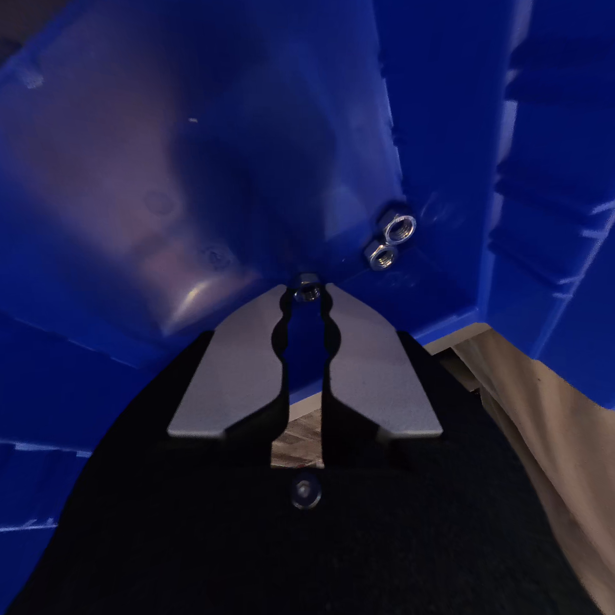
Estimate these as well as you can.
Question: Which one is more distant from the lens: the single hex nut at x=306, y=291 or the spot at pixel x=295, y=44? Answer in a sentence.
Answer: I think the single hex nut at x=306, y=291.

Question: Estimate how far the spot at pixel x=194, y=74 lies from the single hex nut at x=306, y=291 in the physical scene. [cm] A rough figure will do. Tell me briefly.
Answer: 10 centimeters

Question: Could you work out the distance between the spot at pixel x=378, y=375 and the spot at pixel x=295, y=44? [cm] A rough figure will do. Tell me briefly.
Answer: 10 centimeters or so.

